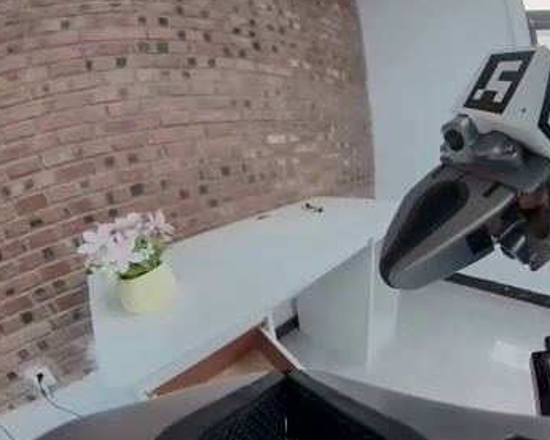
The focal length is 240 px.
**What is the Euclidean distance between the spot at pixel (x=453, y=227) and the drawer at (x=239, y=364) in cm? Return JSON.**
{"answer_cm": 61.9}

